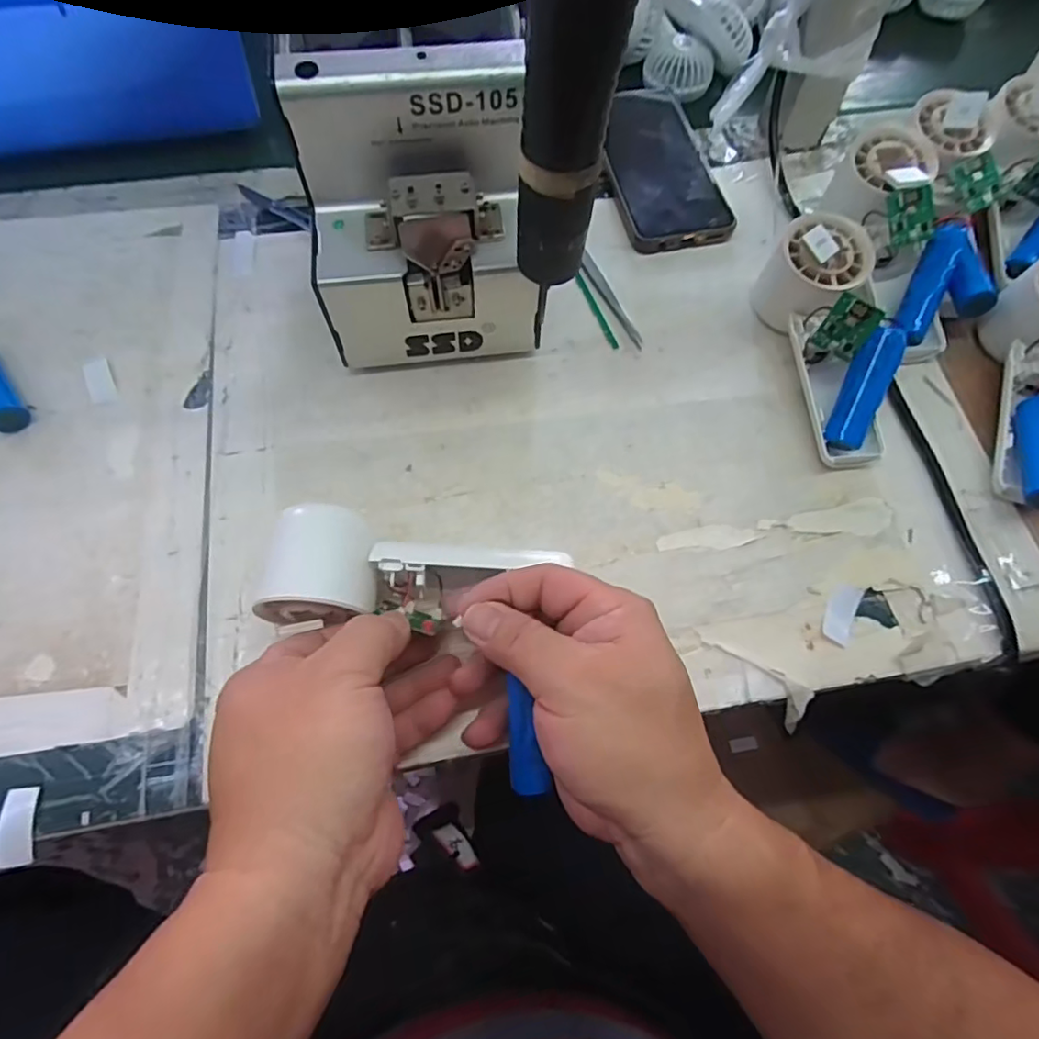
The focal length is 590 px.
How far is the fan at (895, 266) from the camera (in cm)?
40.3
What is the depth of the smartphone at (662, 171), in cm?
45.8
